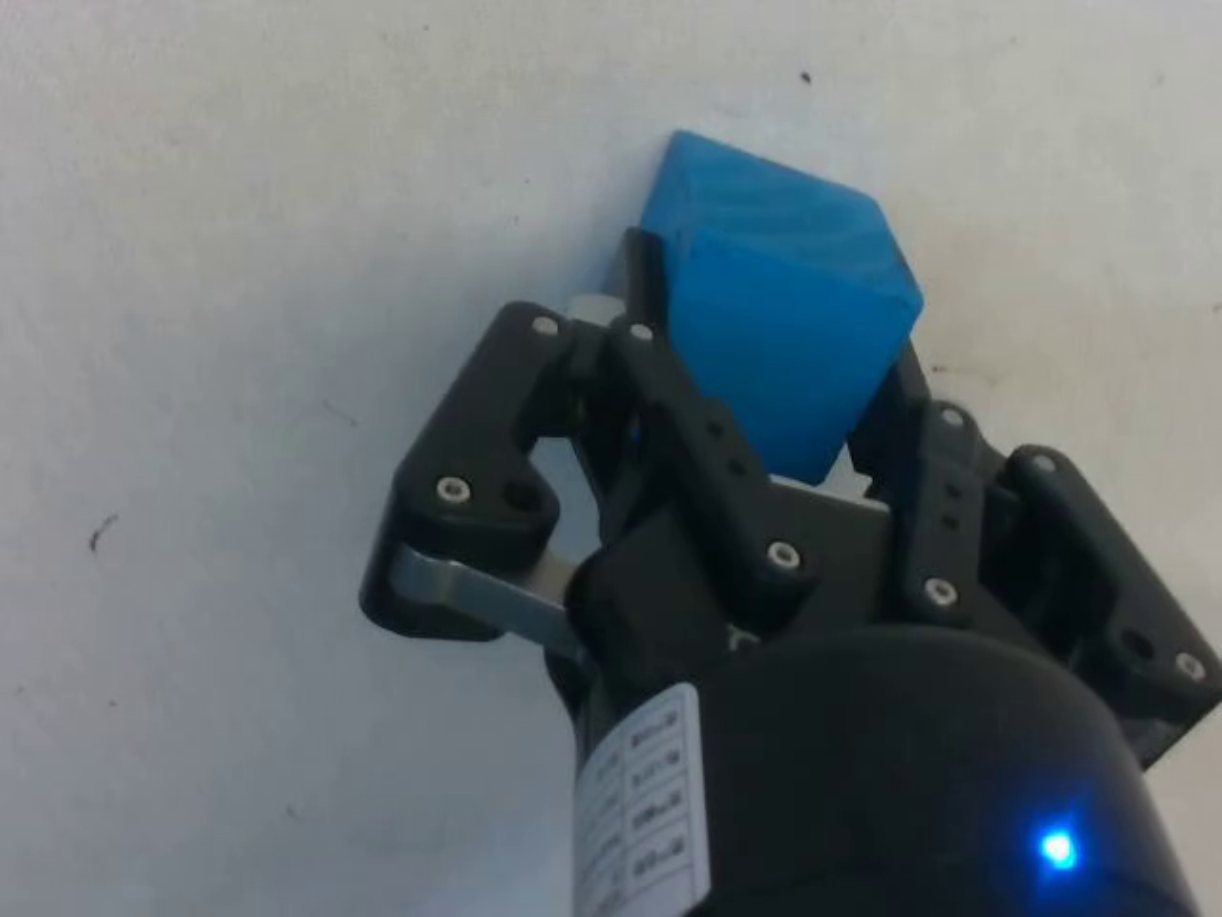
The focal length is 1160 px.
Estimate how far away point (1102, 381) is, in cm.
29.9
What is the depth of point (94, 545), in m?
0.318
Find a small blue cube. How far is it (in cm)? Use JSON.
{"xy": [779, 316], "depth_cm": 21.7}
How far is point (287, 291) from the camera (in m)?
0.273
